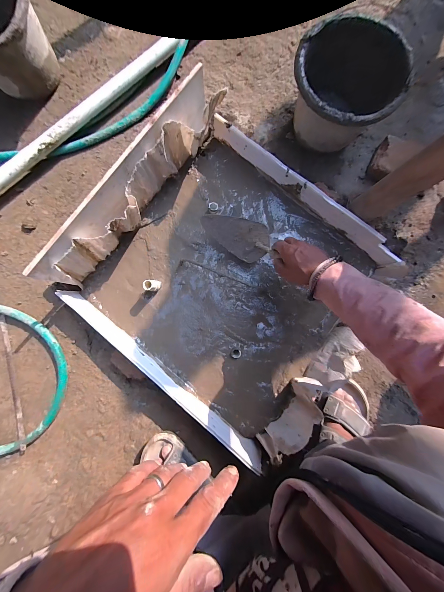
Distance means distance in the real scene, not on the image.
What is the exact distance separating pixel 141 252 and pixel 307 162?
0.482 metres

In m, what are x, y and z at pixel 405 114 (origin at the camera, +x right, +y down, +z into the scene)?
(0.496, -0.490, 0.630)

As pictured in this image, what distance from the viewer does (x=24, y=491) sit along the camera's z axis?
486 mm

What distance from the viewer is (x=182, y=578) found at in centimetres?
16.0

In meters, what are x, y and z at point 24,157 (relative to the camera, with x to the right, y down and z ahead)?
(-0.461, -0.323, 0.545)

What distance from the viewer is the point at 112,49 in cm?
63.7

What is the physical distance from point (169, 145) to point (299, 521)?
62.4 cm

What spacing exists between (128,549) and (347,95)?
85.5 cm

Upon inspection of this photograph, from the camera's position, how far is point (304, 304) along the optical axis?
1.867ft

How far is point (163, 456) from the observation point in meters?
0.486

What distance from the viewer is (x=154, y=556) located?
0.142m

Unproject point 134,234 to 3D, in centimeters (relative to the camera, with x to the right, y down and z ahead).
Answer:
(-21.5, -15.1, 57.6)

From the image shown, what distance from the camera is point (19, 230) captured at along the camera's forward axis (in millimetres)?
575

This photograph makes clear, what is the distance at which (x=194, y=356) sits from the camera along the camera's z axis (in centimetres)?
54.7

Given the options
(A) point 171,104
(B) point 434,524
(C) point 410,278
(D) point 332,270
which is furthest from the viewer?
(C) point 410,278

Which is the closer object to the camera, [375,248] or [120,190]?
[120,190]

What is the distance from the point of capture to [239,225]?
517 millimetres

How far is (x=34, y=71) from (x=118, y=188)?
1.318 feet

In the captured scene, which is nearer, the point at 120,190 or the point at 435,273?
the point at 120,190

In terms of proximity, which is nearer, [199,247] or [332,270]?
[332,270]

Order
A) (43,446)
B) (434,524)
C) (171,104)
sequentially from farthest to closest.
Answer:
(43,446) > (171,104) > (434,524)

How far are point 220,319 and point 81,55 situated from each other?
80.5 centimetres

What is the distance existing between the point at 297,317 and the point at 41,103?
86.2cm
